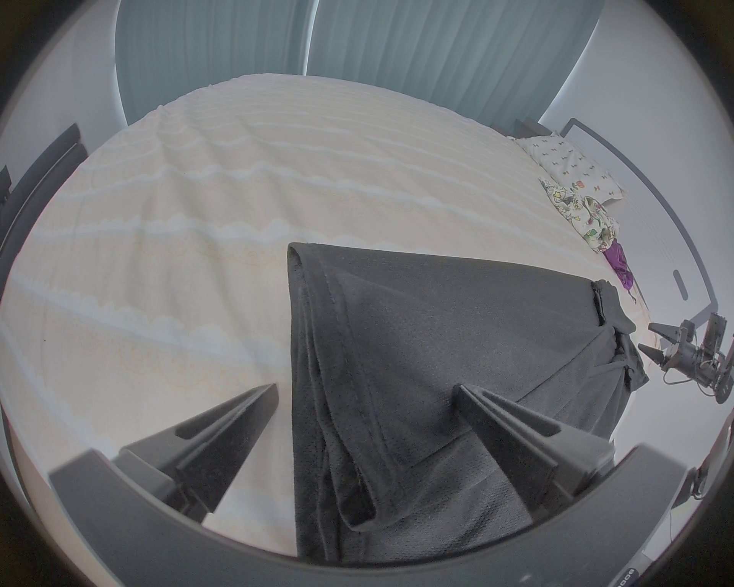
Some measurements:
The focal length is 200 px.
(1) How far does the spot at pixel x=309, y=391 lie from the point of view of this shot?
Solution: ~8.4 cm
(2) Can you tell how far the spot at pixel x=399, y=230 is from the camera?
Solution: ~15.7 cm
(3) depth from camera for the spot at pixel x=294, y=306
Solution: ~10.2 cm
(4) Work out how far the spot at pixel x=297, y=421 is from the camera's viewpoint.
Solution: ~7.8 cm
